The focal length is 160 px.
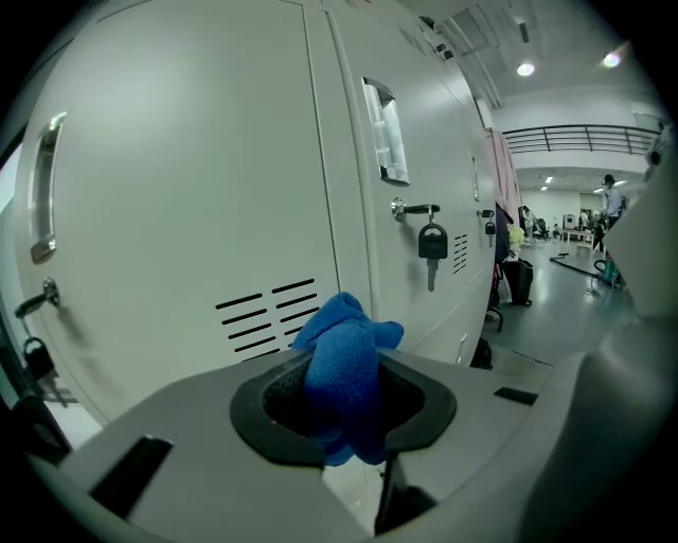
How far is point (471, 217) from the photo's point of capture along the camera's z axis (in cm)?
24.7

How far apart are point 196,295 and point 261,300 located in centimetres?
3.7

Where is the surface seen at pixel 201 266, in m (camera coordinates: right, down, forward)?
(-0.072, -0.002, 0.069)

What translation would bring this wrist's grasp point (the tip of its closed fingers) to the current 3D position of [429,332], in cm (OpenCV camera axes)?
(12.1, 3.6, 9.3)

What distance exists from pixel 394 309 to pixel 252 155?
163 mm

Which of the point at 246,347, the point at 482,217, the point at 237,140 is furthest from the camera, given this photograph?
the point at 482,217

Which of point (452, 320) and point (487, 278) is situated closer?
point (452, 320)

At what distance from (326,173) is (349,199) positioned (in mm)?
23

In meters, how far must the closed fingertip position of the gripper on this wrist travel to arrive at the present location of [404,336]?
0.089

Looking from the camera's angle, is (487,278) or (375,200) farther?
(487,278)

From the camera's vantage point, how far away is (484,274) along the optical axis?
1.166 feet

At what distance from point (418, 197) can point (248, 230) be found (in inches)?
6.13

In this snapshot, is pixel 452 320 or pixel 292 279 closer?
pixel 292 279

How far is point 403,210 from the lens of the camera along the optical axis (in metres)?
0.131

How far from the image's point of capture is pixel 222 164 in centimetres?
6.5

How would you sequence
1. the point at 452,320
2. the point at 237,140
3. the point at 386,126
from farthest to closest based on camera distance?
the point at 452,320, the point at 386,126, the point at 237,140

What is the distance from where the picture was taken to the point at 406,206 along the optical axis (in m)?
0.136

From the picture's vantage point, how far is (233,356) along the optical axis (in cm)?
8.3

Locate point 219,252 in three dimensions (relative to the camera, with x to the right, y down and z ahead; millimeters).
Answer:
(-63, -9, 73)

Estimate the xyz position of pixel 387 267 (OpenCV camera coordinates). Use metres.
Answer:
(0.041, -0.002, 0.133)

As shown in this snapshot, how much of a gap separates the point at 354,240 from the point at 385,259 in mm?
35

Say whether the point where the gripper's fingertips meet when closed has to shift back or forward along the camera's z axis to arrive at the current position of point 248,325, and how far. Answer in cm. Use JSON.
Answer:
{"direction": "back", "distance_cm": 2.4}

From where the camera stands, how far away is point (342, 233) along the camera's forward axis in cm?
10.8

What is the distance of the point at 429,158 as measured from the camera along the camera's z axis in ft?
0.498

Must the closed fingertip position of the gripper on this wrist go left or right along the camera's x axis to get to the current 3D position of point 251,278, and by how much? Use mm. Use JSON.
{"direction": "left", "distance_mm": 57}

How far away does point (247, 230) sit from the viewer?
0.078 meters

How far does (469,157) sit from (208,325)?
457 millimetres
